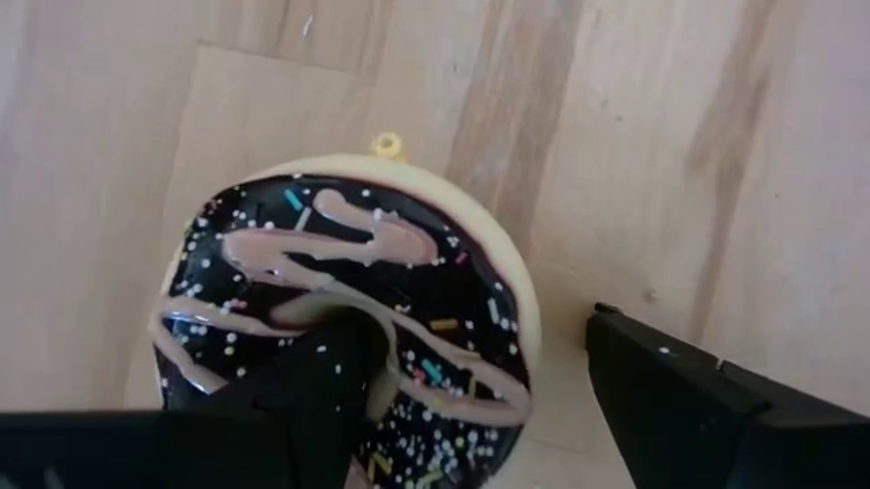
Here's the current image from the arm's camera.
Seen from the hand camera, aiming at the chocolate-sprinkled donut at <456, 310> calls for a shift up.
